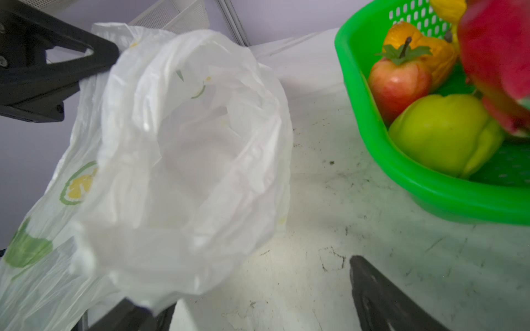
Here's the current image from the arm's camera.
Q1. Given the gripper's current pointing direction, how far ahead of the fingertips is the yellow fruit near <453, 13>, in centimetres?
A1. 15.7 cm

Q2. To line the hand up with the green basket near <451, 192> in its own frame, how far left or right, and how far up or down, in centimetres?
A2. 9.3 cm to the right, then 3.4 cm up

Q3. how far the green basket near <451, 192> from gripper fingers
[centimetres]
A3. 10.0 cm

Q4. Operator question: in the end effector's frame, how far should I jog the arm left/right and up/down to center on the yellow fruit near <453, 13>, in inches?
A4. 7.4 in to the right, then 5.0 in up

